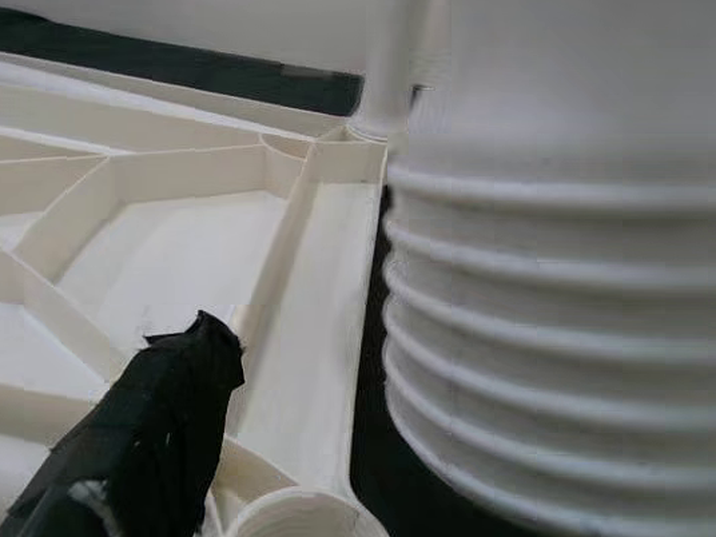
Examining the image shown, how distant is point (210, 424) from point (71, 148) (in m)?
0.347

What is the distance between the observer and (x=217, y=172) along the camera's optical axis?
1.169ft

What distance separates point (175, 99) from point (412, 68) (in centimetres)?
17.7

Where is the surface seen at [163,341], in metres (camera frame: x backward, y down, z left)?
(-0.088, 0.012, 0.031)

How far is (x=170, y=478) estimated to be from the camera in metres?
0.072

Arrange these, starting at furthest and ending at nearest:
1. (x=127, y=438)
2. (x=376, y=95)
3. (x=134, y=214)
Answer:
(x=376, y=95)
(x=134, y=214)
(x=127, y=438)

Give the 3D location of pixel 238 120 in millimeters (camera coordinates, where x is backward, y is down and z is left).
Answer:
(-410, -110, 89)

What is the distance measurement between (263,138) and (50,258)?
0.173 metres

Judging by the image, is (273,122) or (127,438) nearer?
(127,438)

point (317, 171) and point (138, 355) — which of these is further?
point (317, 171)

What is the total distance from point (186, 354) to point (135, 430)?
0.019m

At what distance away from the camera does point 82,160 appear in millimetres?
311

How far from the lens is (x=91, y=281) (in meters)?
0.268

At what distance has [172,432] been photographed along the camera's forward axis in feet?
0.241

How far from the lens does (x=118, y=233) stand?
1.006ft

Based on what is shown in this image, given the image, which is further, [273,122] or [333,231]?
[273,122]

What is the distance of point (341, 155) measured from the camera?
392mm

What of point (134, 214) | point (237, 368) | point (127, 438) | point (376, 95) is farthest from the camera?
point (376, 95)

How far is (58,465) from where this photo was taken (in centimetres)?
6.2

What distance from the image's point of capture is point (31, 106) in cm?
38.4

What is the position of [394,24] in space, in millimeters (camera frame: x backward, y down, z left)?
(-381, -170, -26)

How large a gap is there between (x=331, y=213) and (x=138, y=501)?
0.982 feet

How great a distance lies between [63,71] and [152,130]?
0.288ft
